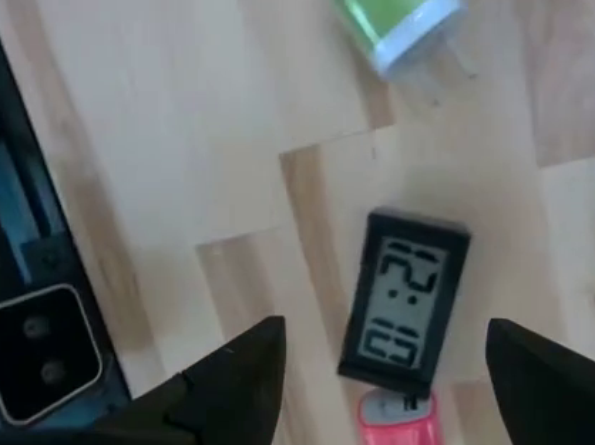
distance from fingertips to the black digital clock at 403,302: 2 in
